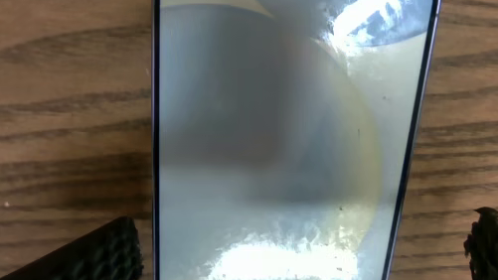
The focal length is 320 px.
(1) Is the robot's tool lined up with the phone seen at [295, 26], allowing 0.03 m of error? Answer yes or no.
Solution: No.
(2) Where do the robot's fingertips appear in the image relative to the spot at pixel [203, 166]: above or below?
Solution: Below.
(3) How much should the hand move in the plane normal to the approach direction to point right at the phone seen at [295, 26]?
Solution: Right: 0.001 m and up: 0.057 m.
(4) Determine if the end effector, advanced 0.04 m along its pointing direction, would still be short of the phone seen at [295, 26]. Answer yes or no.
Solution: No.
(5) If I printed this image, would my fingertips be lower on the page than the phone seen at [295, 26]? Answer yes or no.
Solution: Yes.
